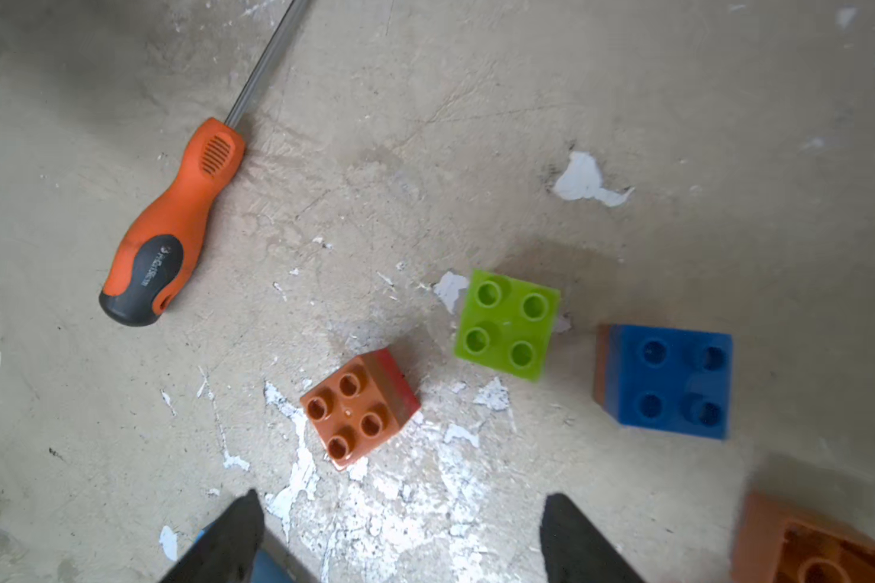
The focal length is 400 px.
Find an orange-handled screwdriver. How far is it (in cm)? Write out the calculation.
Location: (160, 246)
Opposite edges: (118, 321), (302, 14)
Size in pixels = sqrt((302 - 118)^2 + (321 - 14)^2) = 358 px
Actual size: about 17.9 cm
Distance = focal length * actual size / size in pixels = 400 * 17.9 / 358 = 20.0 cm
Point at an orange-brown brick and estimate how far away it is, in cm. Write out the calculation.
Location: (361, 404)
Opposite edges: (338, 371), (383, 442)
Size in pixels = sqrt((383 - 338)^2 + (442 - 371)^2) = 84 px
Actual size: about 3.1 cm
Distance = focal length * actual size / size in pixels = 400 * 3.1 / 84 = 14.8 cm
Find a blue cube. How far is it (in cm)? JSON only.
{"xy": [661, 385], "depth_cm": 13.1}
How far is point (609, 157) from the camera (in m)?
0.175
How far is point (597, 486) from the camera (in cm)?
16.8
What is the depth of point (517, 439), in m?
0.177
